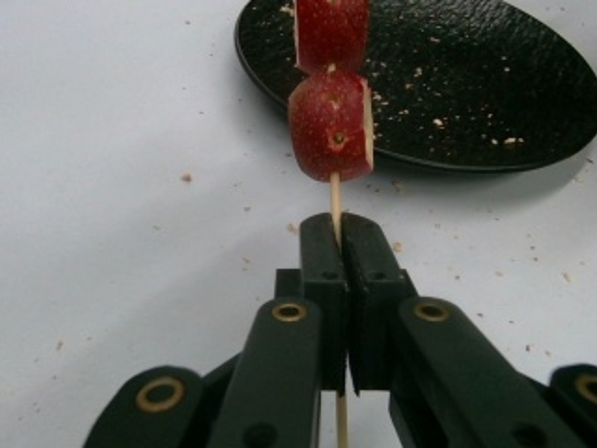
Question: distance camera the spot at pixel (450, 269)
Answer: 0.166 meters.

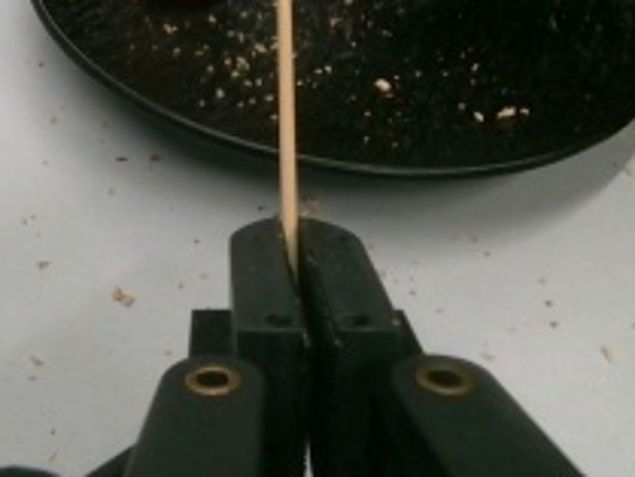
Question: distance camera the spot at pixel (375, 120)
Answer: 0.185 meters.

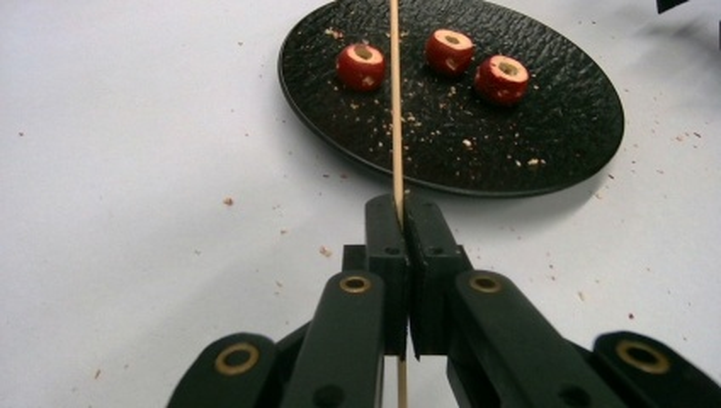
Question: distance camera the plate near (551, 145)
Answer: 0.203 meters.

